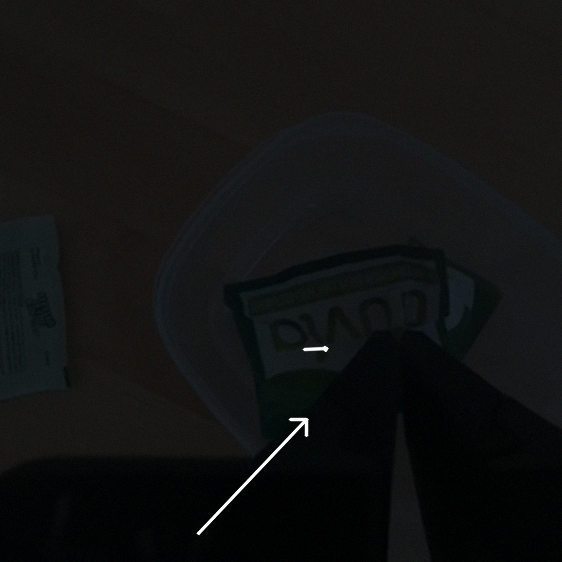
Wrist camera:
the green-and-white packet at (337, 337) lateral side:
Left.
